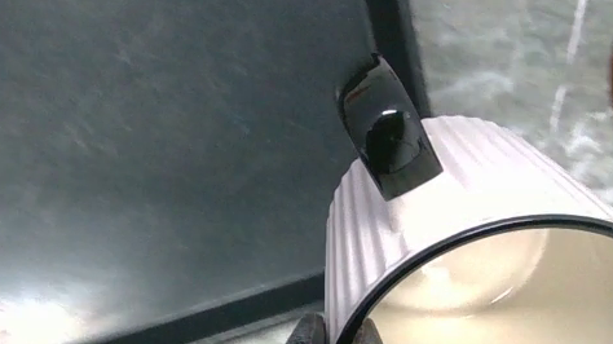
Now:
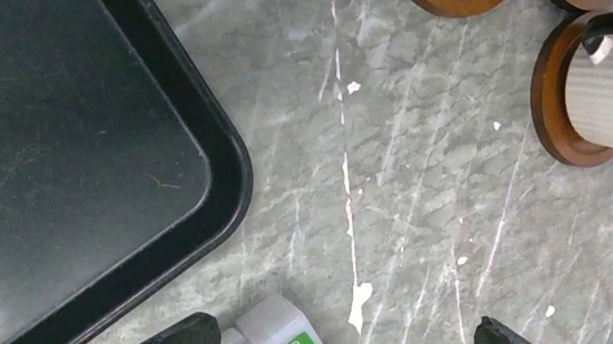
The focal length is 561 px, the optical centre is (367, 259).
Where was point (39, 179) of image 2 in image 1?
[273, 182]
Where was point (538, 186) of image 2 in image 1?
out of view
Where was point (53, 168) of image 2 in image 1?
[287, 177]
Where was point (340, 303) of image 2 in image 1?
out of view
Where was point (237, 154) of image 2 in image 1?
hidden
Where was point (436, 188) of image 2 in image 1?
hidden
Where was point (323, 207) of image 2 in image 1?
hidden
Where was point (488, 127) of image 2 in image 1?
out of view
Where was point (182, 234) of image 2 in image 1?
hidden
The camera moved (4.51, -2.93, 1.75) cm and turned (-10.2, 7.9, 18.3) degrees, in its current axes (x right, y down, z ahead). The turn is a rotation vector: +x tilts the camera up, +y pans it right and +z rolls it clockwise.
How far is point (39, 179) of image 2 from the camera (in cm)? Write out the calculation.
Match in image 1: (273, 182)
Lens distortion: small
Corrected for the turn = (273, 182) rotated by (10.2, -7.9, -18.3) degrees = (149, 123)
Disparity in x = 149 - 39 = 110 px
Pixels from centre = 149 - 367 = -218 px
Depth = (focal length * move right - pixels from centre * move ahead) / disparity = (561 * 4.51 - (-218) * 1.75) / 110 = (2530.11 - (-381.5)) / 110 = 2911.61 / 110 = 26.5 cm
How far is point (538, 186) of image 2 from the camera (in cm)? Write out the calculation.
Match in image 1: out of view, so can't triangulate
Estimated depth ~ 41.2 cm
